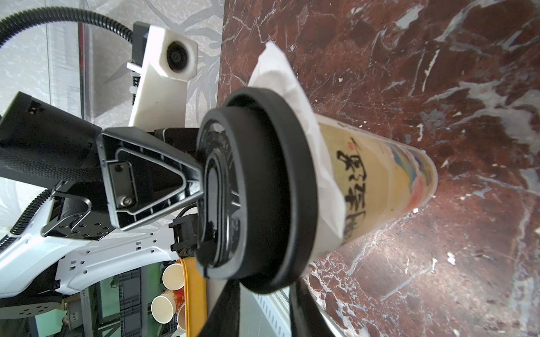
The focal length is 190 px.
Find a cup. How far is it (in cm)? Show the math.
Location: (167, 303)
Opposite edges: (158, 295), (177, 311)
Apparent size = √((177 - 158)² + (311 - 295)²) = 25 px
Actual size ≈ 8.3 cm
Depth = focal length × actual size / apparent size = 190 × 8.3 / 25 = 63.1 cm
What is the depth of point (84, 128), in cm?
17.8
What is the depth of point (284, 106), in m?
0.07
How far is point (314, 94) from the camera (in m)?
0.28
